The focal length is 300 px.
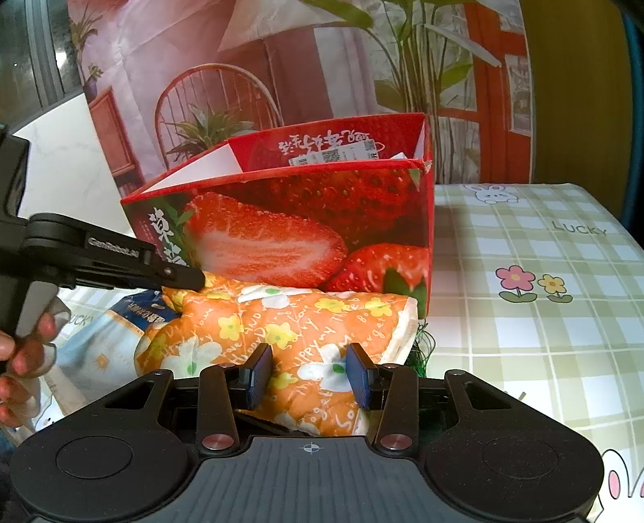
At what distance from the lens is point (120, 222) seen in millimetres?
1049

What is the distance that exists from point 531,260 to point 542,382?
0.15 metres

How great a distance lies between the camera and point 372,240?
0.21 meters

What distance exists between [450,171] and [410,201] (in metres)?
0.41

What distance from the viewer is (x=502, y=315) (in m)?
0.22

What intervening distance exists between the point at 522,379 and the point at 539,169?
47.0 centimetres

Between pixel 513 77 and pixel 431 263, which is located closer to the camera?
pixel 431 263

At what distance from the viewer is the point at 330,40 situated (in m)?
0.46

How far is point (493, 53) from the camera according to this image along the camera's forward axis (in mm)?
372

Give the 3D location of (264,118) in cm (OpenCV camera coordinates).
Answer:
(-12.1, -31.3, 60.8)

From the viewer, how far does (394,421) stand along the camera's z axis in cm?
6.3

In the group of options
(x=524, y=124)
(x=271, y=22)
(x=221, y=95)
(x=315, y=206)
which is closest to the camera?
(x=315, y=206)

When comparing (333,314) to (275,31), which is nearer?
(333,314)

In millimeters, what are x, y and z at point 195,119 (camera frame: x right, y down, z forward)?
(-309, -361, 662)

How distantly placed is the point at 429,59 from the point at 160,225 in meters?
0.49

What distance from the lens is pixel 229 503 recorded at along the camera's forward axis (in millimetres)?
37

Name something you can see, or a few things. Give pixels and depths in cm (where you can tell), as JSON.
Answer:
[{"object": "orange floral quilted cloth", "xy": [282, 319]}, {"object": "green checked tablecloth", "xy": [525, 307], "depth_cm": 21.8}, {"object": "printed backdrop", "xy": [282, 59], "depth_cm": 51.3}, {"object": "red strawberry box", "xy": [306, 218], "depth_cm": 21.4}]

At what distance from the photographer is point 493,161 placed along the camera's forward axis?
1.582ft
